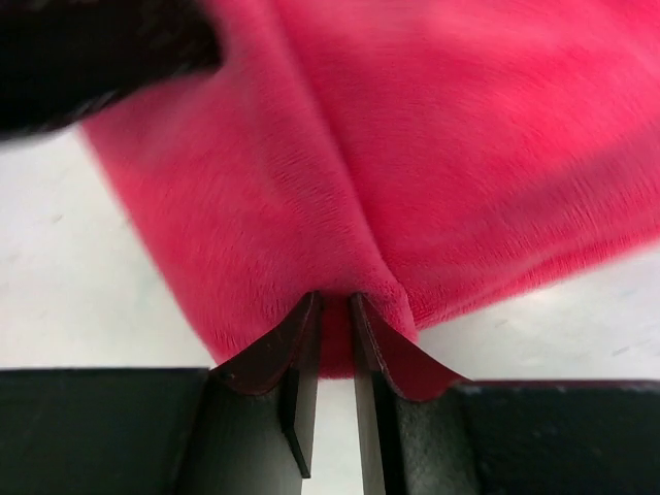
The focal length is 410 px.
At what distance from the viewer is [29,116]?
3.11 inches

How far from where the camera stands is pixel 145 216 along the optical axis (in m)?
0.159

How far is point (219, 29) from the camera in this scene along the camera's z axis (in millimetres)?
122

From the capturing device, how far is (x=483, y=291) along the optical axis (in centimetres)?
14.5

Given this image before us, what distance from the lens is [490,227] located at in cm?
13.8

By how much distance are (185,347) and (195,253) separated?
0.207 ft

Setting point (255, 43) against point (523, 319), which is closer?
point (255, 43)

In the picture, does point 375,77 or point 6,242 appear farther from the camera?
point 6,242

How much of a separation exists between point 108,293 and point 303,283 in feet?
0.355

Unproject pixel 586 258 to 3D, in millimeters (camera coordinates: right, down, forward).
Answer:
(83, 1, 135)

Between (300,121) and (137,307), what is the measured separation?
0.405 ft

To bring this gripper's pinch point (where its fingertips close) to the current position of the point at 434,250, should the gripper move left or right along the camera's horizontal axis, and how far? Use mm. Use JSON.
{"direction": "right", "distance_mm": 36}

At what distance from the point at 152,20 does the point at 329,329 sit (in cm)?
10.9

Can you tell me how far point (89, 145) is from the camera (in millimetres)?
158

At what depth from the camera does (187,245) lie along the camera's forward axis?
15.7cm

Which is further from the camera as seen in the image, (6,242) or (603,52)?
(6,242)

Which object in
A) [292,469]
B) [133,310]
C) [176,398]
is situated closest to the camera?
[176,398]

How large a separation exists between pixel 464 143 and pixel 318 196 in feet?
0.170

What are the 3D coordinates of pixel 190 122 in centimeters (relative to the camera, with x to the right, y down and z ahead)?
(-5.3, -4.7, 14.5)

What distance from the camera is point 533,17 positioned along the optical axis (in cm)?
11.9

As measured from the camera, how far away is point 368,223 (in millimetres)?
146

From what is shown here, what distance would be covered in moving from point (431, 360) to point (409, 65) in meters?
0.093

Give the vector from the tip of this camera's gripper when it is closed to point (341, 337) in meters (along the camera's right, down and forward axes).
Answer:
(0.003, 0.013, 0.001)

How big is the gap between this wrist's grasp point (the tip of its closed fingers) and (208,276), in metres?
0.049

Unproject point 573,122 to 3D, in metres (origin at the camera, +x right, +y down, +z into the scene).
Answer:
(0.074, -0.041, 0.125)

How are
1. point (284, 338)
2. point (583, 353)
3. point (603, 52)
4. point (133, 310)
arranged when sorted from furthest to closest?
point (133, 310), point (583, 353), point (603, 52), point (284, 338)

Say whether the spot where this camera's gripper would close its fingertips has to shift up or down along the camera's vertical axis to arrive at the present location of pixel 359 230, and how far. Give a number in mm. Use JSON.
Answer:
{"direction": "up", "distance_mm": 26}
